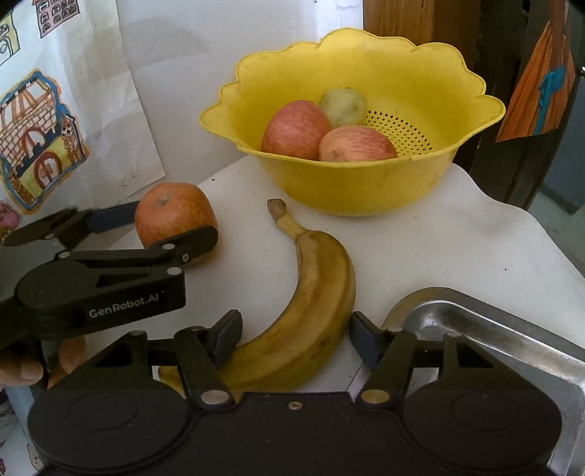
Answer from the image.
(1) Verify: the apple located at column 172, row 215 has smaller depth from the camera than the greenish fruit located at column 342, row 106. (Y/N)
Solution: Y.
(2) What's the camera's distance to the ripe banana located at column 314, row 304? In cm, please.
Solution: 14.3cm.
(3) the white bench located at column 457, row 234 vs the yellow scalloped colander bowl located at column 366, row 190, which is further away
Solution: The white bench.
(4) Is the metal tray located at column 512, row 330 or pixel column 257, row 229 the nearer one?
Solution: The metal tray located at column 512, row 330.
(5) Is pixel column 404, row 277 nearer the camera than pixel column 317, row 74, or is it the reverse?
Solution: Pixel column 404, row 277.
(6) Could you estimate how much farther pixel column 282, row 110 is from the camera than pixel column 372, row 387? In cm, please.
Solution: 14.3cm.
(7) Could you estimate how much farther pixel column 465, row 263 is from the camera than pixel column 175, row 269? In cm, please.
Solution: 6.4cm.
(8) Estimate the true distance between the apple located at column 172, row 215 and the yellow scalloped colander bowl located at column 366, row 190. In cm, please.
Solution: 12.6cm.
